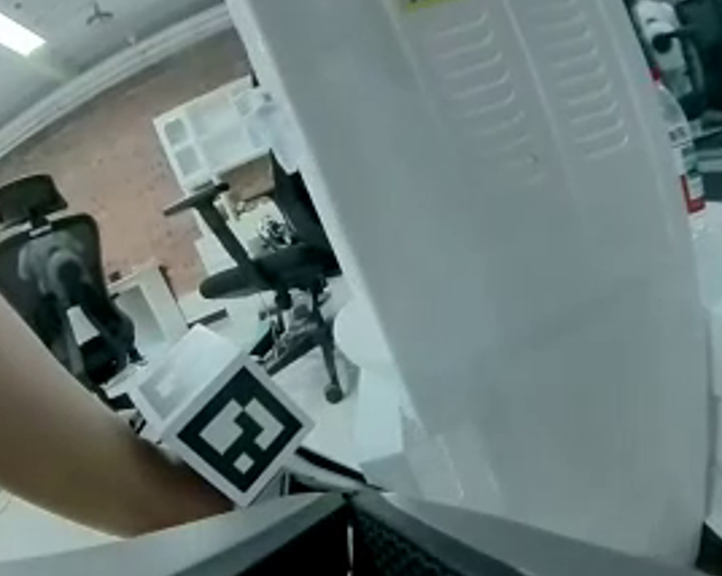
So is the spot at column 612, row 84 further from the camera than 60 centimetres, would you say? No.
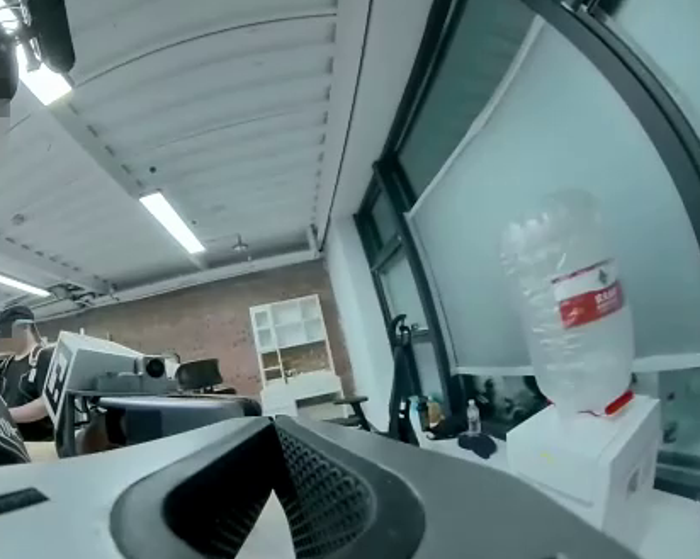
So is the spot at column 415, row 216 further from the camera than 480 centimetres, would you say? No.
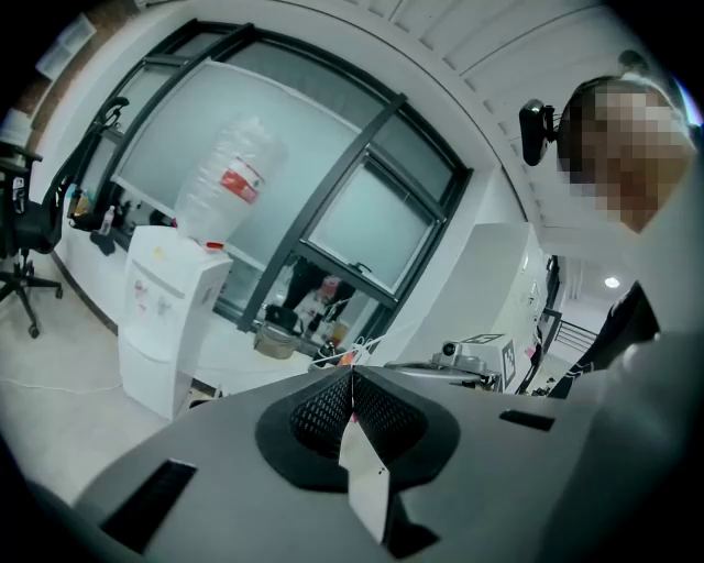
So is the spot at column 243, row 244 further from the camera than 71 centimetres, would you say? Yes.
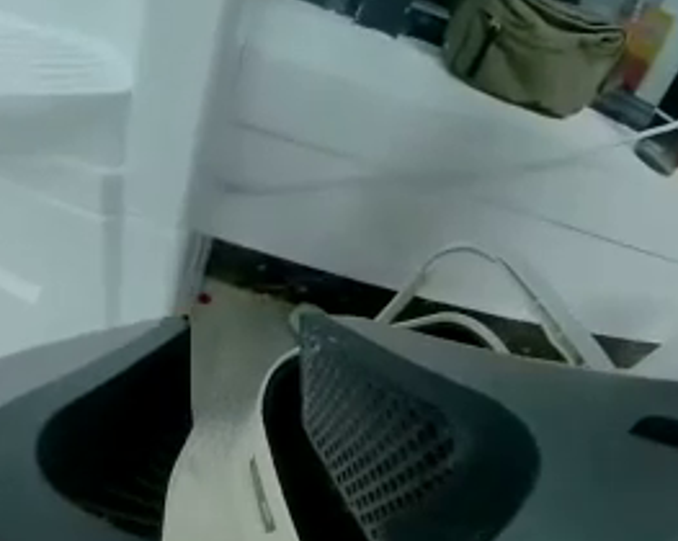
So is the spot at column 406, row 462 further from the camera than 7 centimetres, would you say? Yes.
